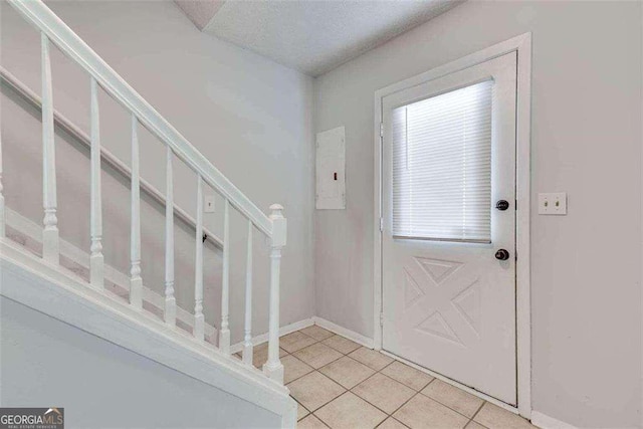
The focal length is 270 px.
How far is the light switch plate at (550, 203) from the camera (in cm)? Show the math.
Opposite edges: (538, 204), (566, 204)
Physical size: about 15.0 cm
Size in pixels = 566 - 538 = 28 px
Distance = focal length * physical size / size in pixels = 270 * 15.0 / 28 = 144.6 cm
